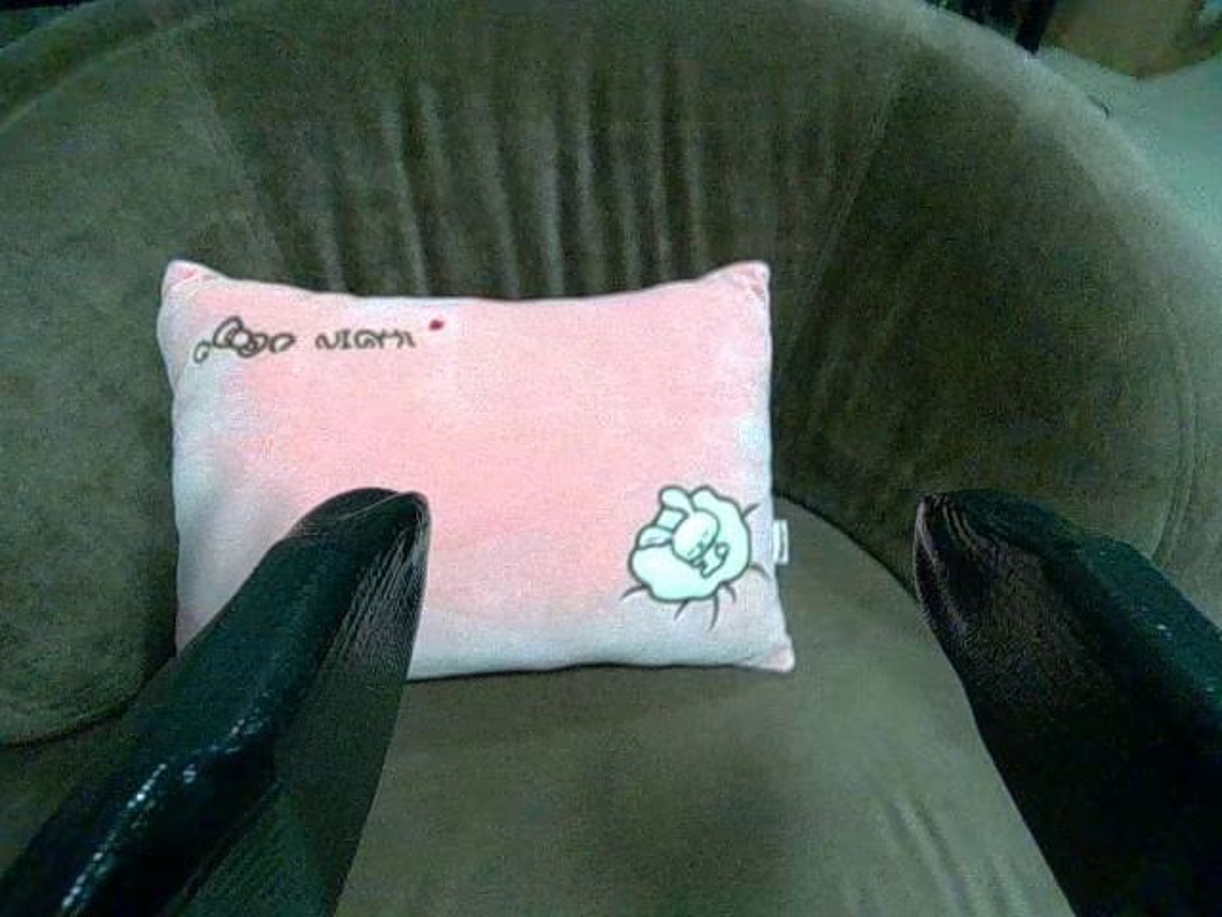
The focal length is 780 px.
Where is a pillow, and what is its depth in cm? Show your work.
Pixel: (583, 440)
Endpoints: (174, 469), (770, 469)
Apparent size = 770 - 174 = 596 px
Real size ≈ 36.9 cm
Depth = focal length × real size / apparent size = 780 × 36.9 / 596 = 48.3 cm
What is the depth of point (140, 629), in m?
0.514
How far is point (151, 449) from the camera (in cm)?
51.0
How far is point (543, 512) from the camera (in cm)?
46.8
